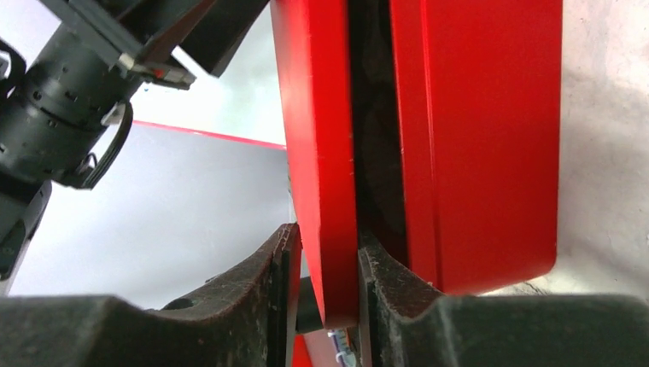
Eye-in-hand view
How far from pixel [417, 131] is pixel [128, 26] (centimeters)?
18.3 cm
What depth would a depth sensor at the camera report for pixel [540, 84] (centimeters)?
12.7 cm
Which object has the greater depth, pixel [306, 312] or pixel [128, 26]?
Pixel [306, 312]
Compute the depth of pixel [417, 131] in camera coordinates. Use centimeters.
12.0 cm
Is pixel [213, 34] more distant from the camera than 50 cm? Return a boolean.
False
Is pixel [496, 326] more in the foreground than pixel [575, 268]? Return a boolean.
True
